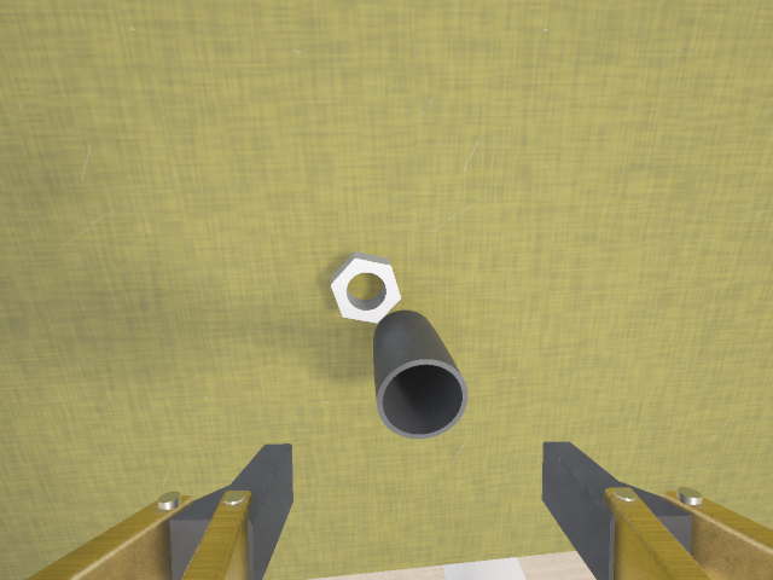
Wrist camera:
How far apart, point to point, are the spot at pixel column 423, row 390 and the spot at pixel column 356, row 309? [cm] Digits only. 7
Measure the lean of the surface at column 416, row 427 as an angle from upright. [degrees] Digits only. 0
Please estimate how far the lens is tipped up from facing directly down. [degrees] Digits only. 19
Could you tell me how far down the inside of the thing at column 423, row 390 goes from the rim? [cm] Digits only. 7
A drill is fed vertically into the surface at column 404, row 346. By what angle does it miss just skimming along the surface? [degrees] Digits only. 1
